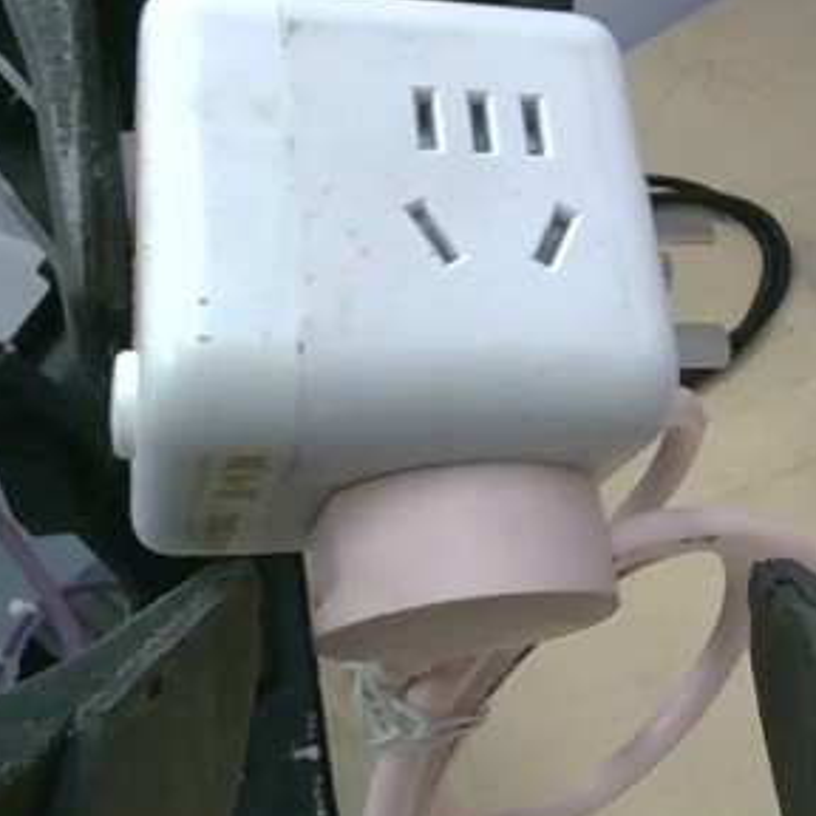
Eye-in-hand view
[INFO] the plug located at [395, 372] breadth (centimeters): 5.7
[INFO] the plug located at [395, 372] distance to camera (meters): 0.124
